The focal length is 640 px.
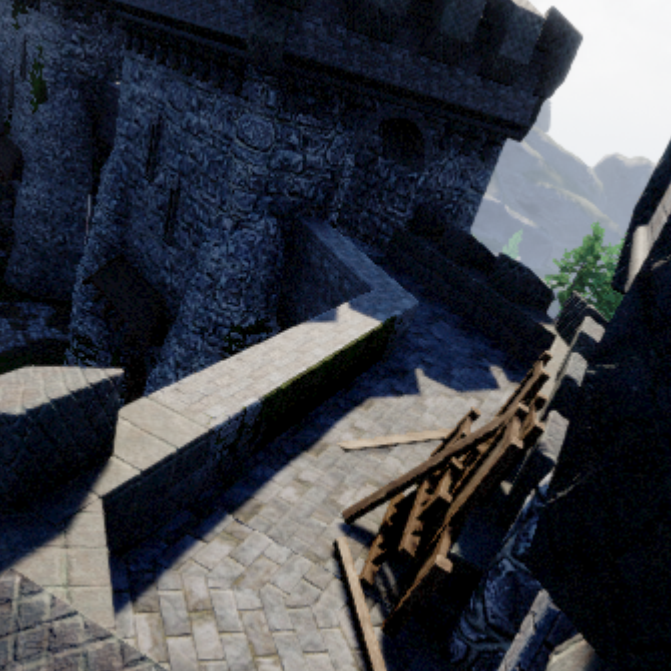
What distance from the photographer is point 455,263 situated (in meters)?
20.0

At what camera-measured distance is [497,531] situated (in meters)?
7.07

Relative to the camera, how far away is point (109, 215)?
25.1 metres

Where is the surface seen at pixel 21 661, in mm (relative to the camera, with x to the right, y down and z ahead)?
(-1634, 1686, 2964)

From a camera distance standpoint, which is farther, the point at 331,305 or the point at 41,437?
the point at 331,305

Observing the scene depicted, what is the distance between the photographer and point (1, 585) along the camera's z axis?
10.7 feet

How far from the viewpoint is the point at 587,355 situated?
40.4ft

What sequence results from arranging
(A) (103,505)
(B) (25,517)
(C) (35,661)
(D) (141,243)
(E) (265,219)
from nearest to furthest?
(C) (35,661) < (B) (25,517) < (A) (103,505) < (E) (265,219) < (D) (141,243)

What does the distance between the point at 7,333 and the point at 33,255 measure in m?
5.99

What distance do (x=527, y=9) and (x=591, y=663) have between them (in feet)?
69.9

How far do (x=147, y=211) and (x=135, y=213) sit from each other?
42.9 inches

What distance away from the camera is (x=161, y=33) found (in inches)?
842

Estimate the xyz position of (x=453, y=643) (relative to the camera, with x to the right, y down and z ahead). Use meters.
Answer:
(1.23, 3.20, 6.30)

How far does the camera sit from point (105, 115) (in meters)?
33.7

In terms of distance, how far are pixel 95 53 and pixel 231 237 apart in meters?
20.2

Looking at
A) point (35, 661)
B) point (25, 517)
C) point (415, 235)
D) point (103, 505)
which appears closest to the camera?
point (35, 661)

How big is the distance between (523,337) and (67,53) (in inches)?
1078

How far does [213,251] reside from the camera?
62.8ft

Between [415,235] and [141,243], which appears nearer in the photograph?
[415,235]

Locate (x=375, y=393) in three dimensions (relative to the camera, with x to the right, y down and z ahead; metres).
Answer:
(0.73, 1.17, 12.25)

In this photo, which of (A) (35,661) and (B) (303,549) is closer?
(A) (35,661)

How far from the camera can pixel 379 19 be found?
1779 cm

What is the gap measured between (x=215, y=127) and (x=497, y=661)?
1687 cm
